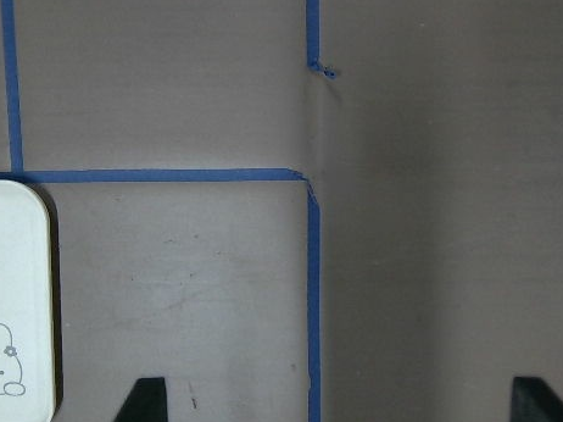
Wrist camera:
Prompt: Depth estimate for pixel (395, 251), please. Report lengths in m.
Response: 0.464 metres

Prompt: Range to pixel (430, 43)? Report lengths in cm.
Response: 43.6 centimetres

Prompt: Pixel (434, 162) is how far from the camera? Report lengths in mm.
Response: 451 millimetres

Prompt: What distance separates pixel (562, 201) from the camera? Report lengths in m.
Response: 0.452 metres

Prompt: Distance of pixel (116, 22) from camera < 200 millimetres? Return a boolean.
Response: false

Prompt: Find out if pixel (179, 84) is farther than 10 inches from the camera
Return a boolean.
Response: true

